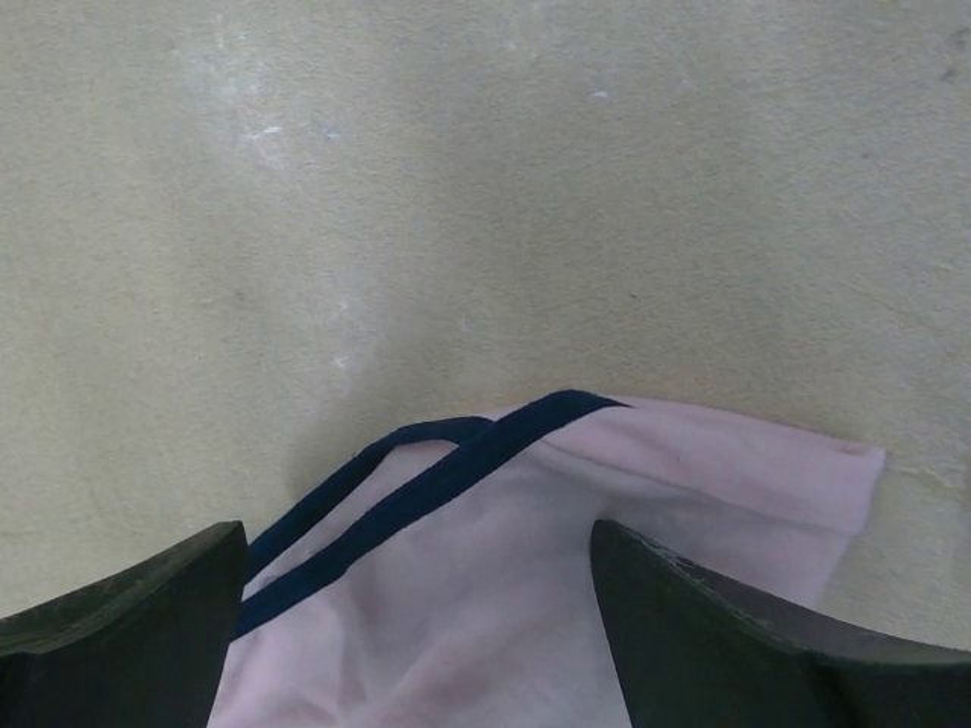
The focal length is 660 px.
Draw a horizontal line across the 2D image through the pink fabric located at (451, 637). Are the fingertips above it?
yes
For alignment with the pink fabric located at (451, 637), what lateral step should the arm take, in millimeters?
right 9
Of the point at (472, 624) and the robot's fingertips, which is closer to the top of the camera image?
the robot's fingertips
